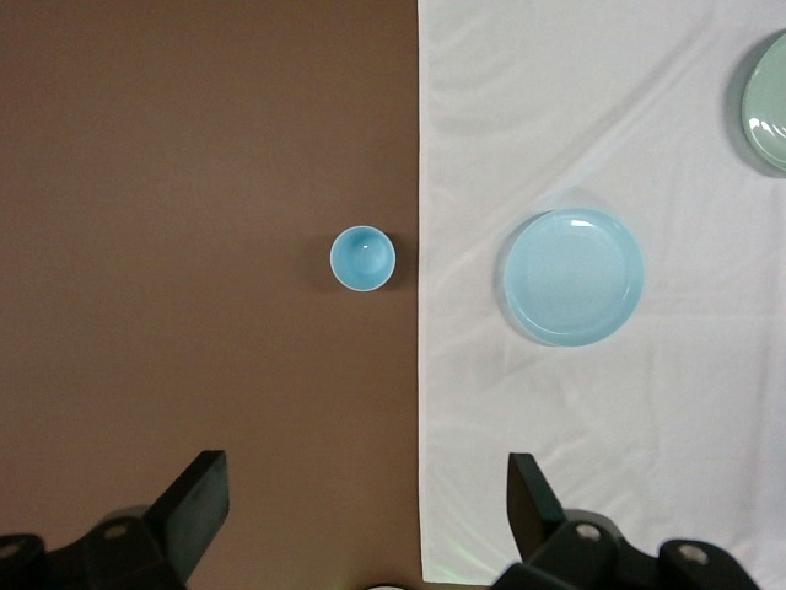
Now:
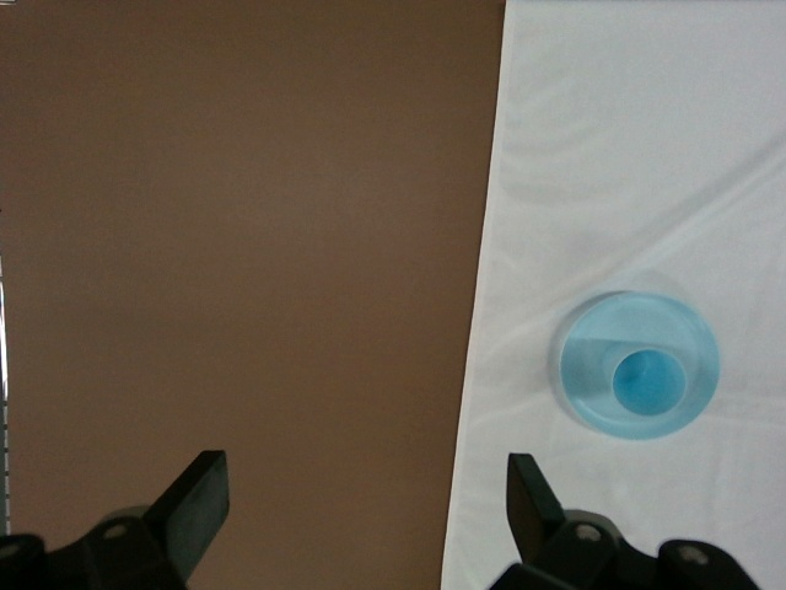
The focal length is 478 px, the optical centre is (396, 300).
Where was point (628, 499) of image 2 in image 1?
[579, 403]
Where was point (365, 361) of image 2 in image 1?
[320, 309]
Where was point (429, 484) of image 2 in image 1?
[397, 420]
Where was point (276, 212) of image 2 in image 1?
[213, 169]
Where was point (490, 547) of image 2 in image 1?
[462, 469]
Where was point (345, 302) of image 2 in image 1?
[294, 253]
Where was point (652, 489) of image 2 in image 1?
[599, 391]
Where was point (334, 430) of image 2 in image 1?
[298, 382]
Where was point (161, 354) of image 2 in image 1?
[108, 331]
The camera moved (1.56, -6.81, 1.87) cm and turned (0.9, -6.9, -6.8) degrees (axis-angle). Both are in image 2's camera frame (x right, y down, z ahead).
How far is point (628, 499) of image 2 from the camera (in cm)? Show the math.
In image 1: (579, 403)
Lens distortion: small
Corrected for the turn = (579, 403) rotated by (-0.9, 6.9, 6.8) degrees = (634, 442)
Parallax in y = 442 − 499 = -57 px
Pixels from centre = 442 − 300 = 142 px
Depth = (focal length × move down − pixels from centre × move ahead) / parallax = (478 × (-6.81) − 142 × 1.87) / (-57) = (-3255.18 − 265.54) / (-57) = -3520.72 / (-57) = 61.8 cm
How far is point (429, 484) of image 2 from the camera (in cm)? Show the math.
In image 1: (397, 420)
Lens distortion: small
Corrected for the turn = (397, 420) rotated by (-0.9, 6.9, 6.8) degrees = (440, 431)
Parallax in y = 431 − 484 = -53 px
Pixels from centre = 431 − 300 = 131 px
Depth = (focal length × move down − pixels from centre × move ahead) / parallax = (478 × (-6.81) − 131 × 1.87) / (-53) = (-3255.18 − 244.97) / (-53) = -3500.15 / (-53) = 66.0 cm
